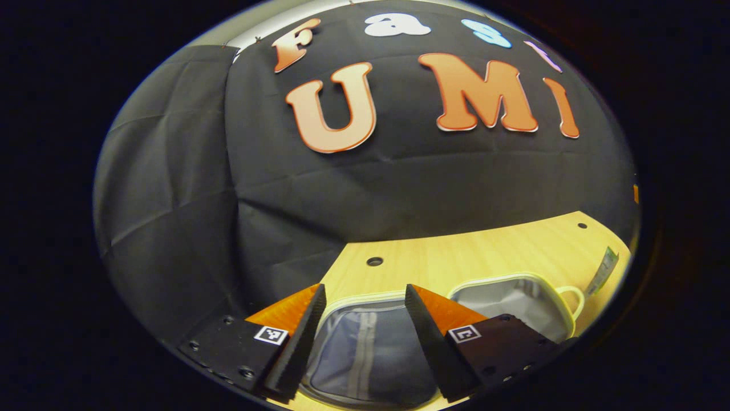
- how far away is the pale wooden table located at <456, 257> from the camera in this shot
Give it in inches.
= 18.9
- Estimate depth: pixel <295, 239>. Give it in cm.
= 72.1
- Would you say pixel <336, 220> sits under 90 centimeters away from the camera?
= Yes
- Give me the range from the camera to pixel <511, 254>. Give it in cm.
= 40.0
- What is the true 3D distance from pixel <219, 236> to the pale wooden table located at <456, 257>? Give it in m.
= 0.842
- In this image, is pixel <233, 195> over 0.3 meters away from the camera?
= Yes
